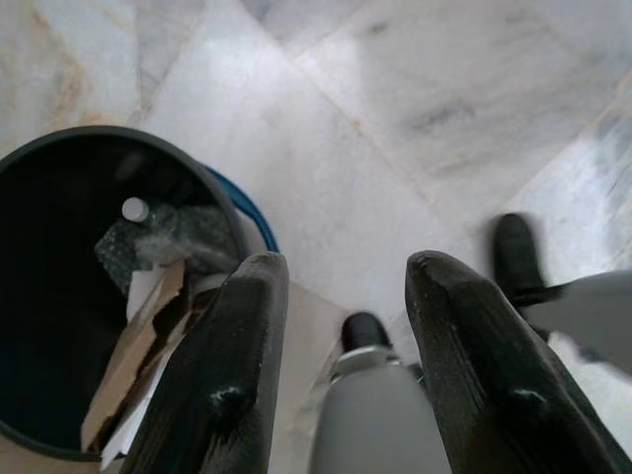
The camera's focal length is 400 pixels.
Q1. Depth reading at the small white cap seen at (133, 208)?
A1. Roughly 486 millimeters

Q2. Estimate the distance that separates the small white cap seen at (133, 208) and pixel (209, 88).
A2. Roughly 262 millimeters

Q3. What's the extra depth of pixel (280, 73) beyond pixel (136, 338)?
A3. Roughly 246 millimeters

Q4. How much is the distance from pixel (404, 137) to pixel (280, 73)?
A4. Roughly 221 millimeters

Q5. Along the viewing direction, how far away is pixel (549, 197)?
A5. Roughly 607 millimeters

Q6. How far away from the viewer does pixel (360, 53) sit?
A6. Roughly 629 millimeters

